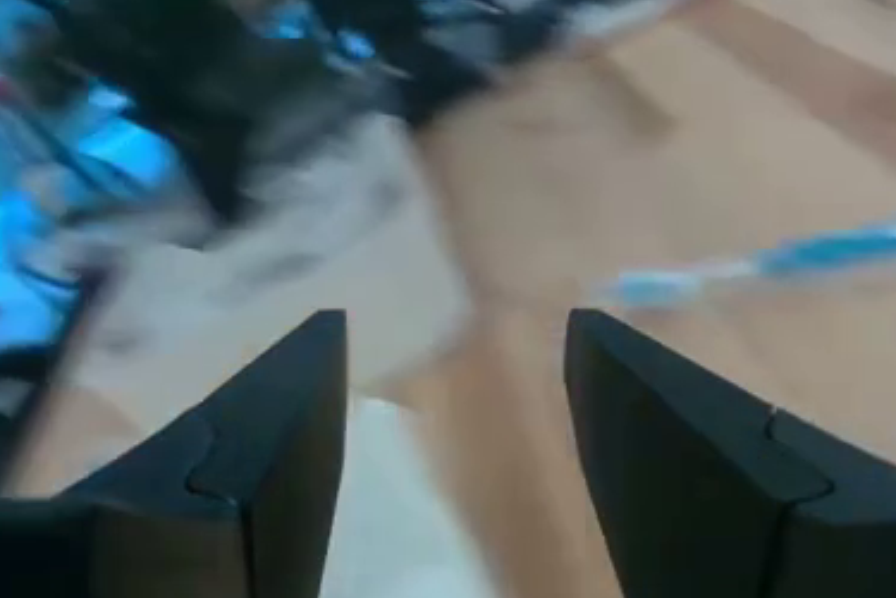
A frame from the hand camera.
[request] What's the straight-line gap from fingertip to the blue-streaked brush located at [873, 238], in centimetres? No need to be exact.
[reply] 26
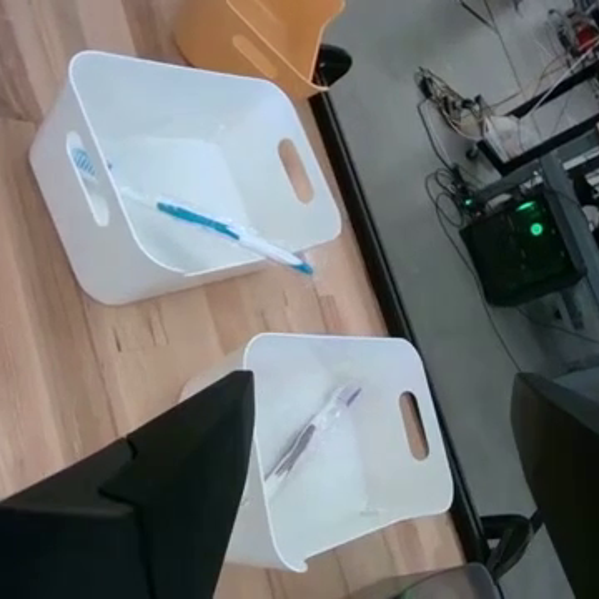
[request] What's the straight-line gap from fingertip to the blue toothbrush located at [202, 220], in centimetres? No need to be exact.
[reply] 31
